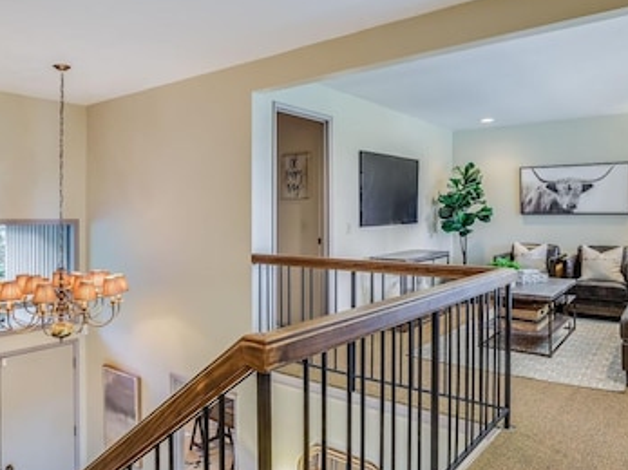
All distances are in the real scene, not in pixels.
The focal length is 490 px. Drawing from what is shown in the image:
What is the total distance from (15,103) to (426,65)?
3892mm

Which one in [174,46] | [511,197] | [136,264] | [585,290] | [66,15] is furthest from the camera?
[511,197]

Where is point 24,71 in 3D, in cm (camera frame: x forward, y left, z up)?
(392, 240, 136)

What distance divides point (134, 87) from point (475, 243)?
5.41m

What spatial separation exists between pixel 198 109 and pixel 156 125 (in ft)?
1.93

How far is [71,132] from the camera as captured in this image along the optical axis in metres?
5.11

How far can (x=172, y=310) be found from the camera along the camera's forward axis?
14.5 ft

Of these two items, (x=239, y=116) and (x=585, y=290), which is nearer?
(x=239, y=116)

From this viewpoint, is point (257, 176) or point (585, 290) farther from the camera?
point (585, 290)

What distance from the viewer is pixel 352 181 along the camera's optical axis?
5.34 metres

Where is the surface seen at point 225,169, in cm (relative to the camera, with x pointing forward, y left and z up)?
(398, 74, 54)

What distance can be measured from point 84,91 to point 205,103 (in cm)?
140

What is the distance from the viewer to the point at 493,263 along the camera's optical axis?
7122 mm

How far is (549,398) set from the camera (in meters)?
3.43

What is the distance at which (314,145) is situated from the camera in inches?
210

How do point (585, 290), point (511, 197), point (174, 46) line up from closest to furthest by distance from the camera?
point (174, 46), point (585, 290), point (511, 197)

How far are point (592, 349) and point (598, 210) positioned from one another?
2.70 metres

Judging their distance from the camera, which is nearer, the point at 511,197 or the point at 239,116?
the point at 239,116

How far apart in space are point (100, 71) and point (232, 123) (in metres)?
1.21

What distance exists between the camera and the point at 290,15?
114 inches

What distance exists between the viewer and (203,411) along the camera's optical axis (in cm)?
129

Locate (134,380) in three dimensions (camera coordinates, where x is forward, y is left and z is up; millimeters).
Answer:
(4729, 1758, -1419)

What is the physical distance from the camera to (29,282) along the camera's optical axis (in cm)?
334
